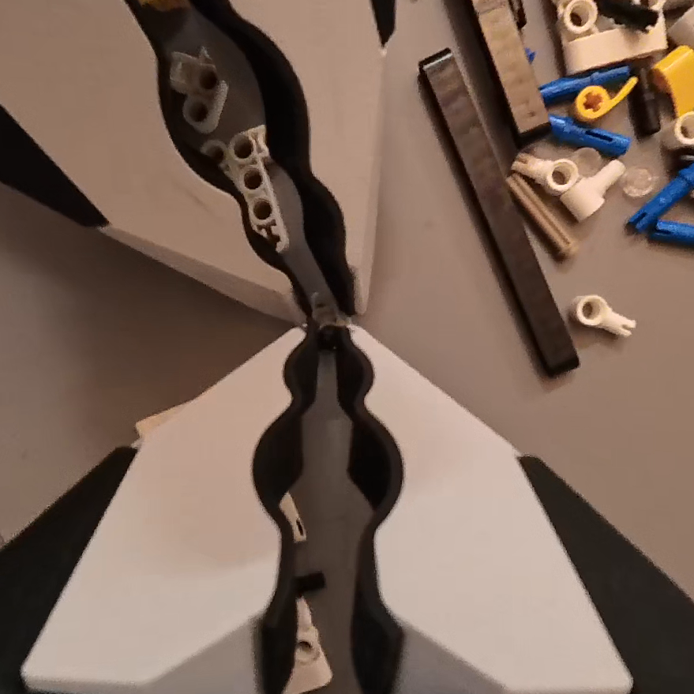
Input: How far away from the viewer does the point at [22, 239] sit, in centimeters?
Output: About 17.6 cm.
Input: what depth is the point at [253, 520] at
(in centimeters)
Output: Approximately 8.1 cm.
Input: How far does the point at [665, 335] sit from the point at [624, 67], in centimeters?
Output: ~6.7 cm
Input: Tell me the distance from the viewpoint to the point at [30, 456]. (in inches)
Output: Estimated at 7.1 in.
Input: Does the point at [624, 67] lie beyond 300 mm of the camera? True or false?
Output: False
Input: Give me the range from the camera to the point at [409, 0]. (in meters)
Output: Looks like 0.168 m.
